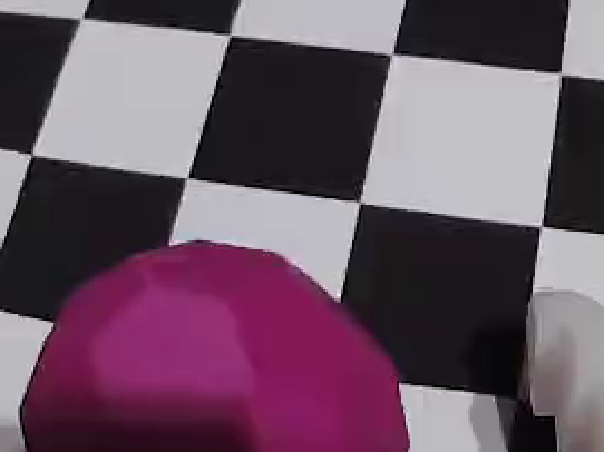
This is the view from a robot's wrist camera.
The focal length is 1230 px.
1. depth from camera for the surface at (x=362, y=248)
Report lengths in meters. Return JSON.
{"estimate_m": 0.132}
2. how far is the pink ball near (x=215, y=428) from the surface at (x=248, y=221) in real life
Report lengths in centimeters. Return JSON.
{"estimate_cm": 4.6}
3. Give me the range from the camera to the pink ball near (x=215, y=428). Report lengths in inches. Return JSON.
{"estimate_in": 3.6}
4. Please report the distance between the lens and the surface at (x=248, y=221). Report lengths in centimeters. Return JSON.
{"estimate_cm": 13.5}
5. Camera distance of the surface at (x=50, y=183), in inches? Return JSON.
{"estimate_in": 5.6}
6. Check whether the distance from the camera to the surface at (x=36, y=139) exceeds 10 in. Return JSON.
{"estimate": false}
